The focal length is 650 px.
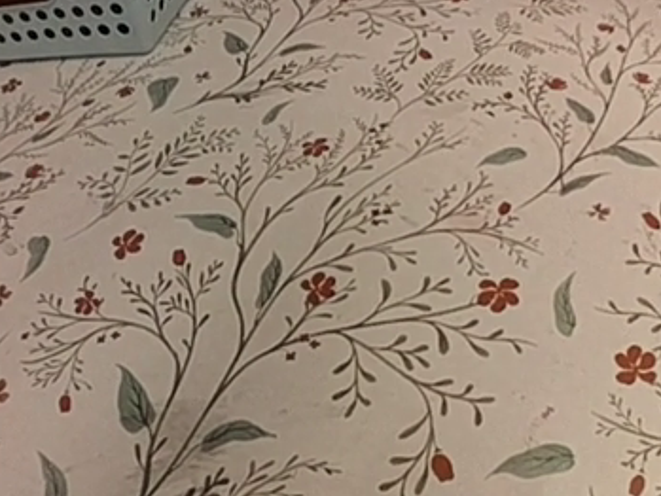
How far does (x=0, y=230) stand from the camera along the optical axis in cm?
30.9

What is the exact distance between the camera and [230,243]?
28.8 cm

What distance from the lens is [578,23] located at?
38.5 cm

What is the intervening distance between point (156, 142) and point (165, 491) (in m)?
0.195

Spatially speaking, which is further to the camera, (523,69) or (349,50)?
(349,50)

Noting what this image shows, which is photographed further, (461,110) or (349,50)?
(349,50)

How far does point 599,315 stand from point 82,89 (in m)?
0.328

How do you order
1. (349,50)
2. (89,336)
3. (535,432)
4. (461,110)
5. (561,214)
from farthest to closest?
(349,50) → (461,110) → (561,214) → (89,336) → (535,432)

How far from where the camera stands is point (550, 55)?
0.362 m

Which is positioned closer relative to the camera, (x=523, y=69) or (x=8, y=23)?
(x=523, y=69)

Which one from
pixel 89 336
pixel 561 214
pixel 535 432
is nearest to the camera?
pixel 535 432

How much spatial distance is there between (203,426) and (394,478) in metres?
0.073

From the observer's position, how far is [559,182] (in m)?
0.293

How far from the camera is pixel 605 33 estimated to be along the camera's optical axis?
14.81 inches

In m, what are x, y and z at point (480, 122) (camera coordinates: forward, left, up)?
(0.326, -0.078, 0.066)

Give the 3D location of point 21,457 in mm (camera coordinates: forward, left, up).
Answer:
(226, 122, -82)

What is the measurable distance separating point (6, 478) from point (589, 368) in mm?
230

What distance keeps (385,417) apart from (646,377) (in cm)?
10.2

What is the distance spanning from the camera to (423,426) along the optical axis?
0.730ft

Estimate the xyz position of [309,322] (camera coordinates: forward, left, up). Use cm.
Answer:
(25.6, 0.8, -3.0)

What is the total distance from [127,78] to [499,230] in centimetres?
25.0

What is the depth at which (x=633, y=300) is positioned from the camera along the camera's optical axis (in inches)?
9.74

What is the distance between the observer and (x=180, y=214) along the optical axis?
11.88 inches
